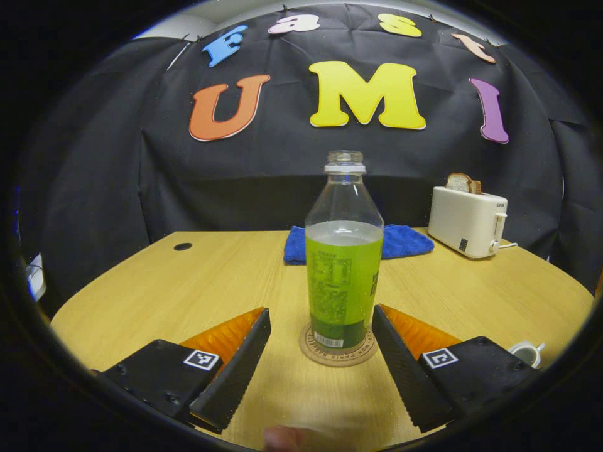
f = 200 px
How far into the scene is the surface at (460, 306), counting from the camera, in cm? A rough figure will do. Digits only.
19
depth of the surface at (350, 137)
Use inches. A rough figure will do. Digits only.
19
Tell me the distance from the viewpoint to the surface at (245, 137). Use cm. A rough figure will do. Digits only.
52
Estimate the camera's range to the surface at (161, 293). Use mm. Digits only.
251
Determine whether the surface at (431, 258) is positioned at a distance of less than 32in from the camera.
yes
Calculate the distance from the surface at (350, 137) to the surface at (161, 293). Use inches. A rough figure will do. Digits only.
23
